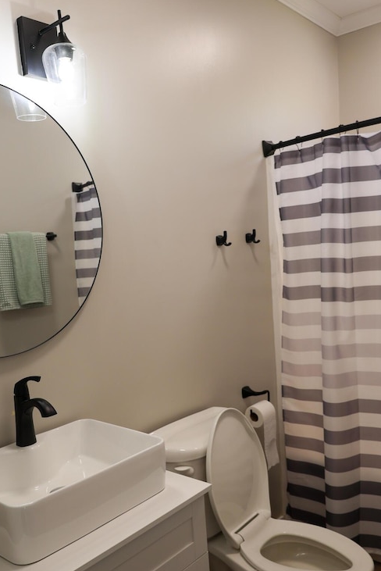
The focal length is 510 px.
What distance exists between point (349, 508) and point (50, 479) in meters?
1.47

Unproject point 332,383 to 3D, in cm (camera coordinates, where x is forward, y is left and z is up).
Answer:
(229, -65, -44)

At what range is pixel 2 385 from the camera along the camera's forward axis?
1494 mm

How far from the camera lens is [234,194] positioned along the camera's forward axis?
2.38 metres

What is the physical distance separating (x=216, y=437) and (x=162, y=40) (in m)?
1.54

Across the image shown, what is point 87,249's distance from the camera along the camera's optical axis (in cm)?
172

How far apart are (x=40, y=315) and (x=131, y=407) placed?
0.52 m

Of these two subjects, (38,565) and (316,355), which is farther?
(316,355)

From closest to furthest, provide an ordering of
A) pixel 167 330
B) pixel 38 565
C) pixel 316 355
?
1. pixel 38 565
2. pixel 167 330
3. pixel 316 355

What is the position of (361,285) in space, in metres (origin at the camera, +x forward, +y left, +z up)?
(2.24, -0.75, 0.00)

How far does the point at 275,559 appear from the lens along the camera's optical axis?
190cm

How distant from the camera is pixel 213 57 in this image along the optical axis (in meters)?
2.26

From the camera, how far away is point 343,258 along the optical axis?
7.42 ft

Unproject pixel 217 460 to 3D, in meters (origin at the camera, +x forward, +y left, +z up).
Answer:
(1.79, -0.10, -0.62)

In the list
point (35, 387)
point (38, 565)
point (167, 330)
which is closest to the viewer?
point (38, 565)

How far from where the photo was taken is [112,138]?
6.00ft

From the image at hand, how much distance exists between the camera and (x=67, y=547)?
121 cm

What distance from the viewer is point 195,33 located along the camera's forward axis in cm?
218

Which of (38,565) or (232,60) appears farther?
(232,60)

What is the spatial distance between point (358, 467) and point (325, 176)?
4.39ft

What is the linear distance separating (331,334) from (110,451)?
1.18 metres

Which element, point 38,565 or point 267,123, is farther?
point 267,123

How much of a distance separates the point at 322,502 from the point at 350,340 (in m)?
0.81
